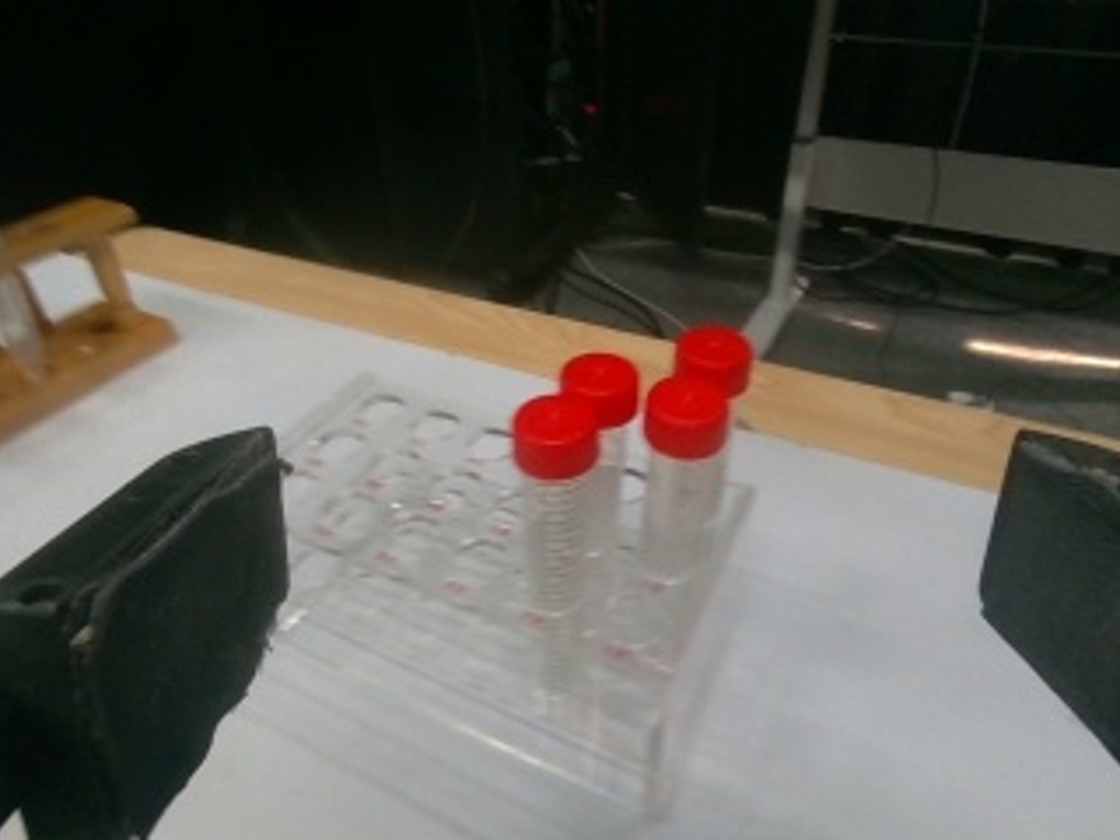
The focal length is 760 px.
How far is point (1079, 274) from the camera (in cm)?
180.6
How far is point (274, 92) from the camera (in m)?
1.46
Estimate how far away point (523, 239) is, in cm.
173.7
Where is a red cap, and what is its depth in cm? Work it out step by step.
Location: (554, 428)
Opposite edges: (512, 437), (596, 437)
Size in pixels = 596 - 512 = 84 px
True size ~ 1.9 cm
Depth = focal length * true size / size in pixels = 760 * 1.9 / 84 = 17.2 cm
